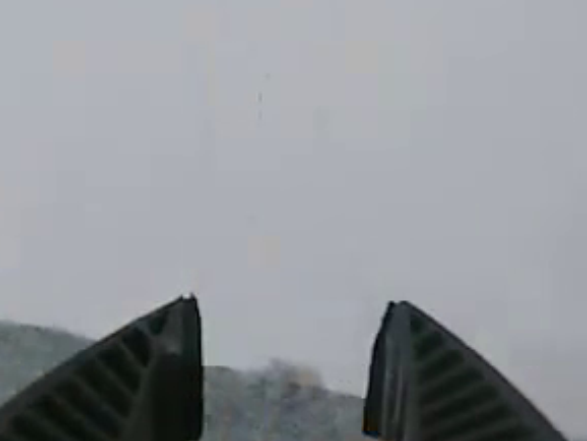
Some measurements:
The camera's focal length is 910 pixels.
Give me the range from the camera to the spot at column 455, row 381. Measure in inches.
4.2in.
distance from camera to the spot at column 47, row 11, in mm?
440mm.
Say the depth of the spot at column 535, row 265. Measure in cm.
45.6cm.
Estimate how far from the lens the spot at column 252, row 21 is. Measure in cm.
41.0cm.
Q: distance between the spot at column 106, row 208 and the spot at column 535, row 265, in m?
0.233m.
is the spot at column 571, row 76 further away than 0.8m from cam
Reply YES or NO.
NO.
